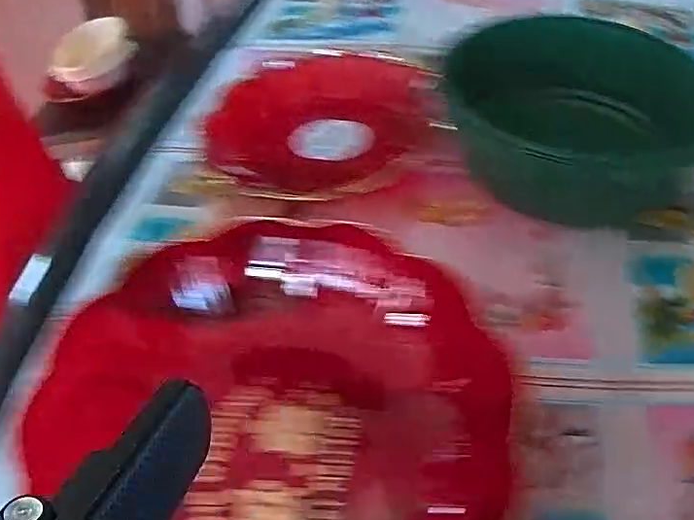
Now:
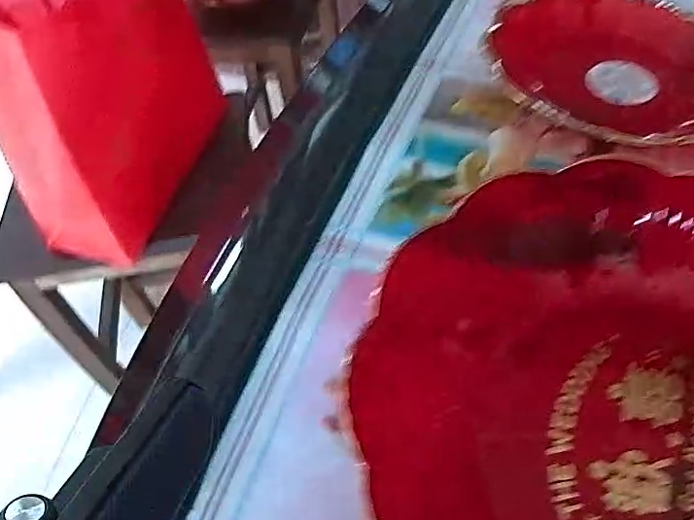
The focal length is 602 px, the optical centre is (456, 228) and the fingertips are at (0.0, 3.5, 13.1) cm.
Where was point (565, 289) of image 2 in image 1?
[211, 340]
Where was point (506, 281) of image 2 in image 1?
[155, 339]
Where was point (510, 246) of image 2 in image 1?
[162, 308]
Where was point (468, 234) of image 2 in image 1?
[116, 305]
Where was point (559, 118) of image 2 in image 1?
[247, 185]
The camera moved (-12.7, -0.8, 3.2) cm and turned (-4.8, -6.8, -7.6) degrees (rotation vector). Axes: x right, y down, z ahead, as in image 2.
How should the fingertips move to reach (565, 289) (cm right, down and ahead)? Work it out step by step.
In image 1: (211, 340)
Lens distortion: too large to triangulate
Estimated depth: about 23.5 cm
Right of the camera = (x - centre x) * depth / focal length = (565 - 456) * 23.5 / 602 = 4.3 cm
Down from the camera = (y - centre y) * depth / focal length = (289 - 228) * 23.5 / 602 = 2.4 cm
From the fingertips = (right, down, depth) - fingertips = (4.3, 2.4, 23.5) - (0.0, 3.5, 13.1) = (4.3, -1.1, 10.4) cm
Would the fingertips close on that exact spot? no
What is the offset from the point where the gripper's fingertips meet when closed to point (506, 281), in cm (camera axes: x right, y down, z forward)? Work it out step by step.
In image 1: (155, 339)
Lens distortion: too large to triangulate
Estimated depth: about 22.6 cm
Right of the camera = (x - centre x) * depth / focal length = (506 - 456) * 22.6 / 602 = 1.9 cm
Down from the camera = (y - centre y) * depth / focal length = (281 - 228) * 22.6 / 602 = 2.0 cm
From the fingertips = (right, down, depth) - fingertips = (1.9, 2.0, 22.6) - (0.0, 3.5, 13.1) = (1.9, -1.5, 9.5) cm
Would the fingertips close on that exact spot? no
